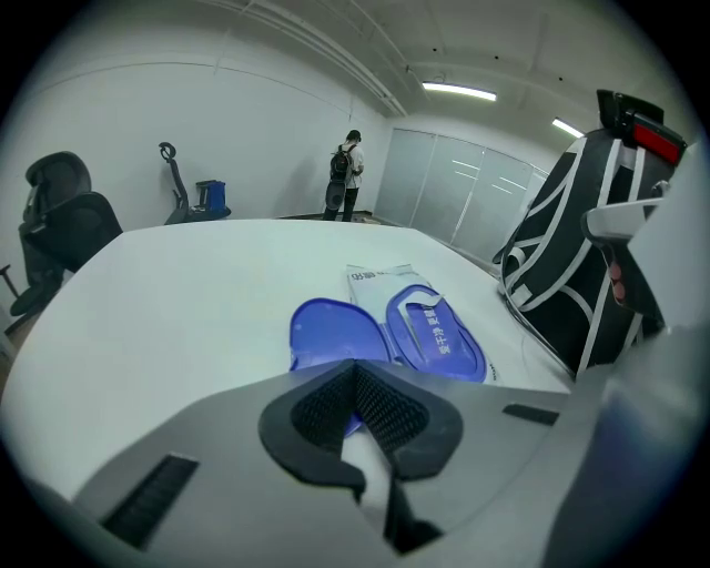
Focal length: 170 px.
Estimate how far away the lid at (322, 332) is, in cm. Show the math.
Physical size ~ 7.7 cm
Edge pixels: (290, 335), (378, 327)
Apparent size = sqrt((378 - 290)**2 + (335 - 327)**2) = 88 px
Depth = focal length * physical size / apparent size = 170 * 7.7 / 88 = 14.9 cm
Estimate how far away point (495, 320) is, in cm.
21.3
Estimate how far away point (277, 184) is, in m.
2.30
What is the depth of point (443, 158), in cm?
303.6
